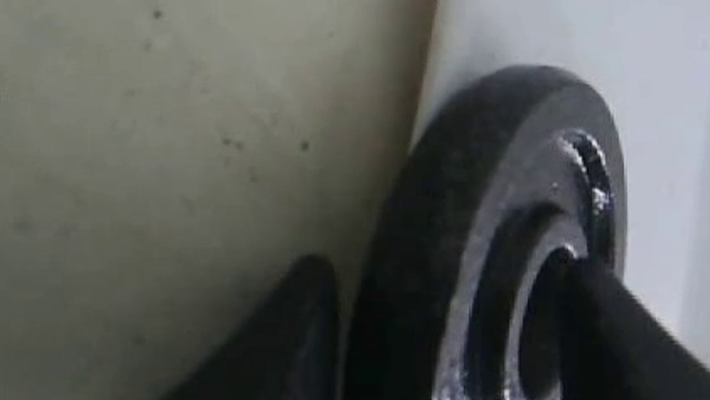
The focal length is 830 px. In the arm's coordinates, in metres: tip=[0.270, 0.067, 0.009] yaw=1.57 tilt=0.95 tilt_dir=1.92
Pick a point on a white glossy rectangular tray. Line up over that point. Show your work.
White glossy rectangular tray: pixel (638, 9)
Spot straight below the gripper: (449, 310)
Error right in the image ≈ 0.119 m
Error up in the image ≈ 0.047 m
Image right, in the arm's axes = (cos(yaw), sin(yaw)) = (cos(1.57), sin(1.57)) = (0.001, 1.000)
Image up, in the arm's axes = (-sin(yaw), cos(yaw)) = (-1.000, 0.001)
Move = error right · image right + error up · image up = 0.119 · (0.001, 1.000) + 0.047 · (-1.000, 0.001) = (-0.047, 0.119) m
New position = tip + move = (0.270, 0.067) + (-0.047, 0.119) = (0.223, 0.186) m
Length of the move = √((-0.047)² + 0.119²) = 0.128 m
Already lined up (within 0.02 m)? 0.128 ≥ 0.02, so no
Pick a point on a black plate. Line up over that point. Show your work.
Black plate: pixel (469, 382)
Spot straight below the gripper: (449, 310)
Error right in the image ≈ 0.009 m
Error up in the image ≈ -0.014 m
Image right, in the arm's axes = (cos(yaw), sin(yaw)) = (cos(1.57), sin(1.57)) = (0.001, 1.000)
Image up, in the arm's axes = (-sin(yaw), cos(yaw)) = (-1.000, 0.001)
Move = error right · image right + error up · image up = 0.009 · (0.001, 1.000) + (-0.014) · (-1.000, 0.001) = (0.014, 0.009) m
New position = tip + move = (0.270, 0.067) + (0.014, 0.009) = (0.284, 0.076) m
Length of the move = √(0.014² + 0.009²) = 0.017 m
Already lined up (within 0.02 m)? 0.017 < 0.02, so yes
